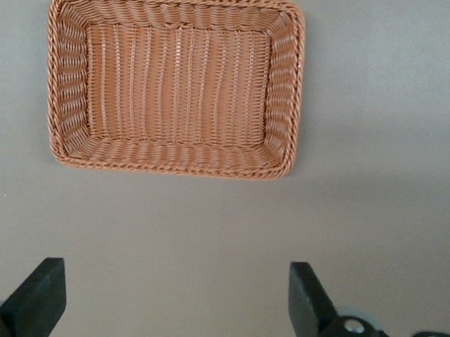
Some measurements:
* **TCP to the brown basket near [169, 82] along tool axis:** 17 inches
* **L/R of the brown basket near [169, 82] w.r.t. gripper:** left
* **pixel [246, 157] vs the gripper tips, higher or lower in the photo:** higher
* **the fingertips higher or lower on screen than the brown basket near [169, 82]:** lower
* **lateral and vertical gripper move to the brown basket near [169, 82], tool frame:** left by 2 inches, then up by 4 inches
